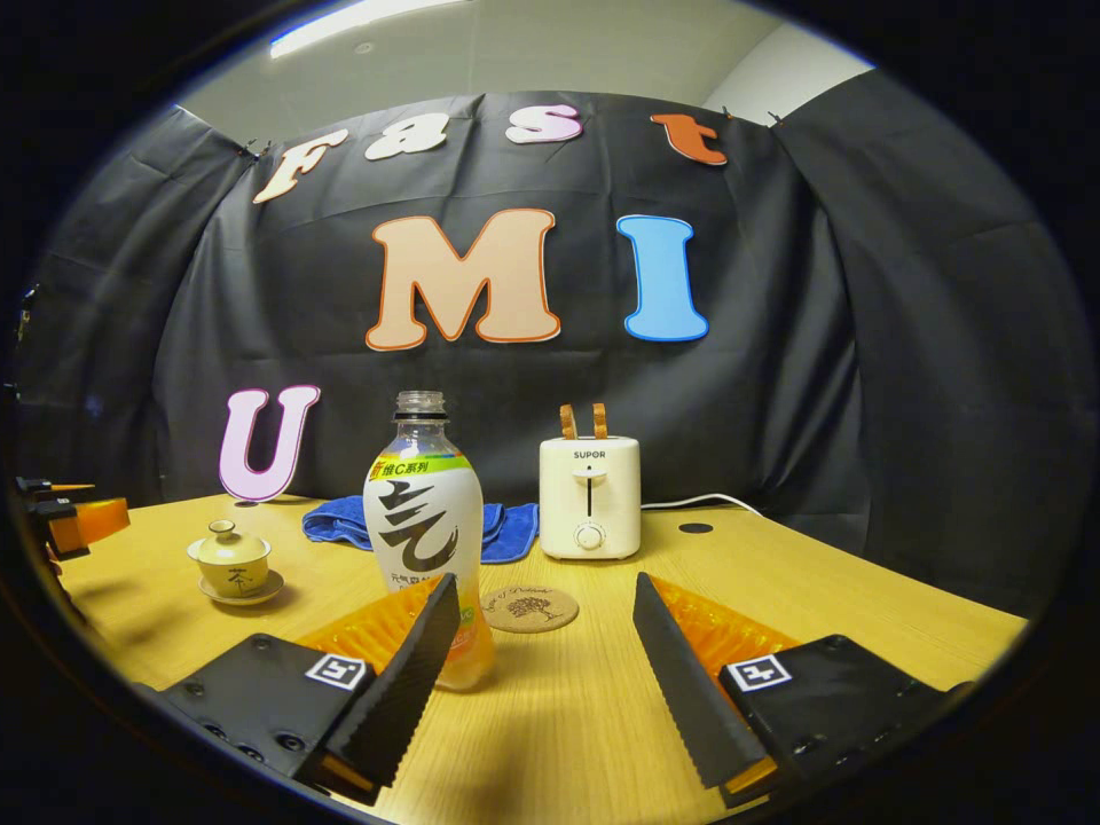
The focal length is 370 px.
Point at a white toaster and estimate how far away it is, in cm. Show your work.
Pixel: (586, 465)
Endpoints: (539, 497), (639, 497)
Span in pixels = 639 - 539 = 100 px
Actual span: about 13.3 cm
Depth = focal length * actual span / span in pixels = 370 * 13.3 / 100 = 49.2 cm
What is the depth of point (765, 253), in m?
0.73
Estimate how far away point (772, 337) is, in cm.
75.4
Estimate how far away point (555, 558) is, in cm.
46.1
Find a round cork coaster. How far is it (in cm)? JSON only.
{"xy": [531, 609], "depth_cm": 31.8}
